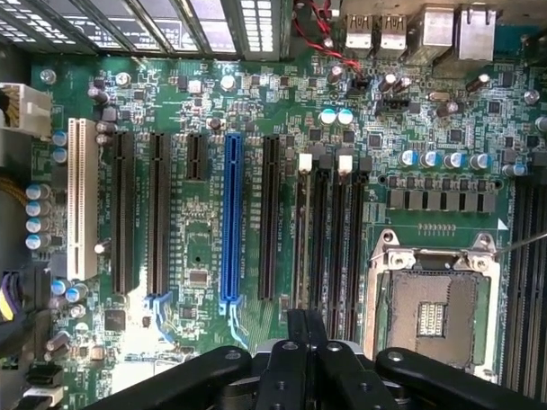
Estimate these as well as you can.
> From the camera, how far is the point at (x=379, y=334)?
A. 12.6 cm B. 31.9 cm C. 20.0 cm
C
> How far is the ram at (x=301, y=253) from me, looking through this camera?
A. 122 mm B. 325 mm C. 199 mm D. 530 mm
C
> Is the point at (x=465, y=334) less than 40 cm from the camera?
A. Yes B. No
A
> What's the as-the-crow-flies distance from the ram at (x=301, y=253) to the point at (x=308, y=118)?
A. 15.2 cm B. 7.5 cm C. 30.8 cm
B
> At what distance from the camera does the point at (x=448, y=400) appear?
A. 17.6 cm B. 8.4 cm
B
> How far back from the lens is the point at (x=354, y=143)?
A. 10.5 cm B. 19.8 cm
B
